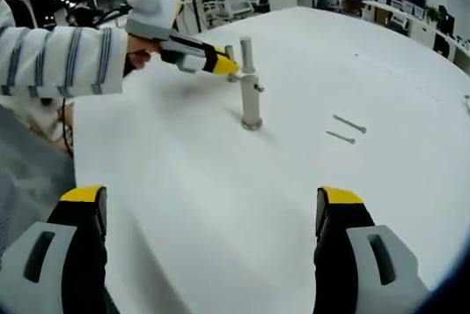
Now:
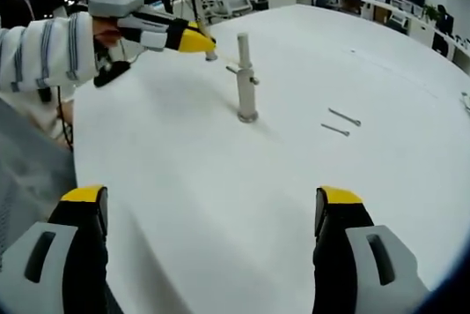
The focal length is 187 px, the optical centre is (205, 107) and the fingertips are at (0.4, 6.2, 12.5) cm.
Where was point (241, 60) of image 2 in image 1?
[244, 65]
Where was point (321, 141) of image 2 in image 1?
[325, 148]
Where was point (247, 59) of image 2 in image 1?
[250, 64]
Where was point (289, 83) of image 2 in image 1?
[292, 88]
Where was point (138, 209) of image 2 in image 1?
[138, 210]
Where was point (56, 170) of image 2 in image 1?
[56, 174]
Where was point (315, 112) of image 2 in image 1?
[319, 118]
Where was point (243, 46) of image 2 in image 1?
[246, 50]
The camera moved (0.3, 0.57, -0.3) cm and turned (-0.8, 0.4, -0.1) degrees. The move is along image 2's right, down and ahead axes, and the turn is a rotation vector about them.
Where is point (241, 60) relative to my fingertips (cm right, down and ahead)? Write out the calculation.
Match in image 1: (244, 65)
Lens distortion: small
Without the rotation = (244, 65) rotated by (0.8, -0.4, 0.1) degrees = (243, 62)
Disparity in x = 243 - 241 = 2 px, too small to triangulate
Estimated depth ≈ 33.4 cm
Right of the camera ≈ 6.7 cm
Down from the camera ≈ -8.7 cm
Offset = (right, down, depth) - fingertips = (6.7, -8.7, 33.4) - (0.4, 6.2, 12.5) = (6.3, -14.9, 20.9) cm
Would closing now pinch that exact spot? no
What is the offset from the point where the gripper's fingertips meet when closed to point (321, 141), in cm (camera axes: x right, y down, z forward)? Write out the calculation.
Match in image 1: (325, 148)
Lens distortion: too large to triangulate
Estimated depth ≈ 18.1 cm
Right of the camera ≈ 13.1 cm
Down from the camera ≈ 3.9 cm
Offset = (right, down, depth) - fingertips = (13.1, 3.9, 18.1) - (0.4, 6.2, 12.5) = (12.7, -2.3, 5.6) cm
Would closing now pinch that exact spot? no
